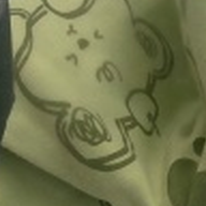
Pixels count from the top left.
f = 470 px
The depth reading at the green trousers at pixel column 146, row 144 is 7.2 inches.
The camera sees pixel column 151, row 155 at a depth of 7.2 inches.
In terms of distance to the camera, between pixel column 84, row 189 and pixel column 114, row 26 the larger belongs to pixel column 114, row 26.
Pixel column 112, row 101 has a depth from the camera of 7.1 inches.
